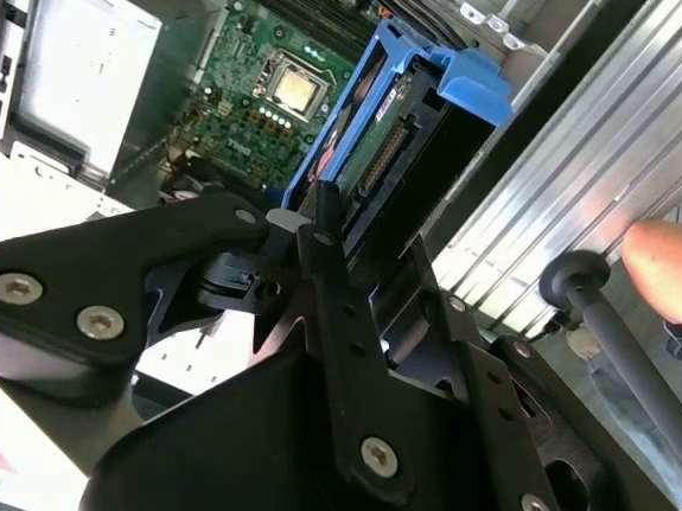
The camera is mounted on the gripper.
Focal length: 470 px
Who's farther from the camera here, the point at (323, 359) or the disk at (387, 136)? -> The disk at (387, 136)
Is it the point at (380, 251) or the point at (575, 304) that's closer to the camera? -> The point at (380, 251)
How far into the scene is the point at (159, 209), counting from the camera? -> 0.099 meters
